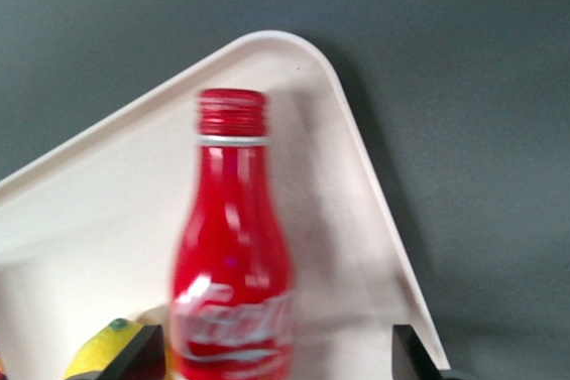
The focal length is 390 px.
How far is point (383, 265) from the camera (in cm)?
17.3
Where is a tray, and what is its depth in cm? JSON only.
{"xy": [75, 234], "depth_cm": 23.0}
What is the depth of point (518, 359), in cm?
16.2
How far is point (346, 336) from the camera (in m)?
0.183
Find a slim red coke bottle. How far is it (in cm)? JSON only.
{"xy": [229, 324], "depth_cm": 14.7}
